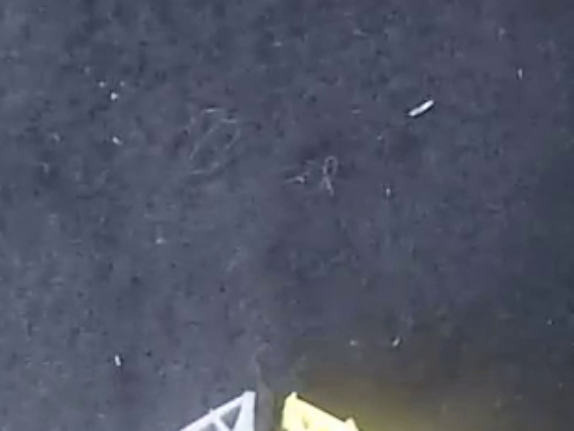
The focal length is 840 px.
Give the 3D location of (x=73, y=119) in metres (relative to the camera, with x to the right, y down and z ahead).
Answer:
(-0.036, -0.016, 0.150)

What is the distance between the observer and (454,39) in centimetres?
14.6

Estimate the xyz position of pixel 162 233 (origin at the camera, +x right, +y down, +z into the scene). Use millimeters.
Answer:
(-21, 3, 144)

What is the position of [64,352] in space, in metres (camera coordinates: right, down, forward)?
(-0.037, 0.023, 0.142)

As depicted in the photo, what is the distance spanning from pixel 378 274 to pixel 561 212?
0.105 ft

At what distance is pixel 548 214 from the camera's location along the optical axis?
138 mm

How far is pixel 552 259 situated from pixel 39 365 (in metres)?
0.09

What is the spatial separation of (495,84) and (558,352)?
0.05m

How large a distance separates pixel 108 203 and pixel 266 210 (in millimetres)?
27

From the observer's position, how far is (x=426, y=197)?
0.461 ft

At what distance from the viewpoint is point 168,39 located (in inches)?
5.96

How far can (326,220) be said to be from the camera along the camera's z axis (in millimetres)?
142

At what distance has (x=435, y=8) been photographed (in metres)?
0.15

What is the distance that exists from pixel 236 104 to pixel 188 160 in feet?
0.04

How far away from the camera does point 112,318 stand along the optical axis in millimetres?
142

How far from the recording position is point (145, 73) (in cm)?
15.1

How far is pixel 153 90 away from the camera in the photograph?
150 mm

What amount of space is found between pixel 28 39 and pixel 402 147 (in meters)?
0.07
